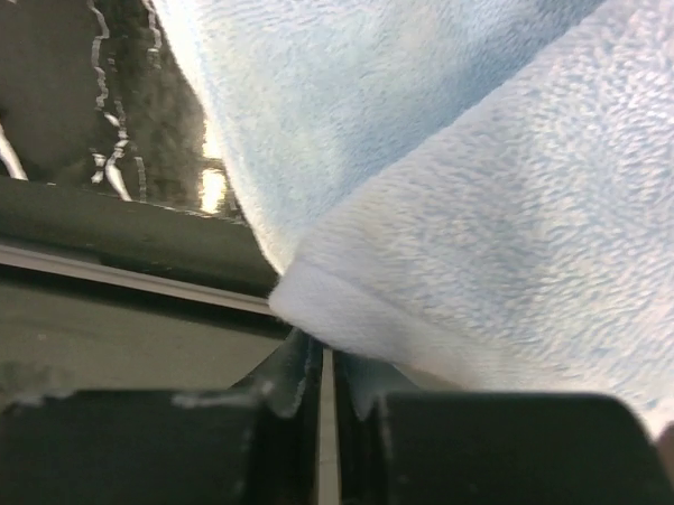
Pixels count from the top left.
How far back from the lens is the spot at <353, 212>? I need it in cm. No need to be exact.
Approximately 10 cm.

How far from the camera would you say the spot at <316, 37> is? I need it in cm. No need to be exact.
Approximately 11 cm.

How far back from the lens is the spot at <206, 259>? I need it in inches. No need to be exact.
Approximately 6 in.

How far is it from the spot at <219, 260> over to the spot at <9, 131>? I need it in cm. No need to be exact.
Approximately 7 cm.

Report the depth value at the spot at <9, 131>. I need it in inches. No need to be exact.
Approximately 5 in.

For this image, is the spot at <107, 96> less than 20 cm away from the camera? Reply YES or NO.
YES.

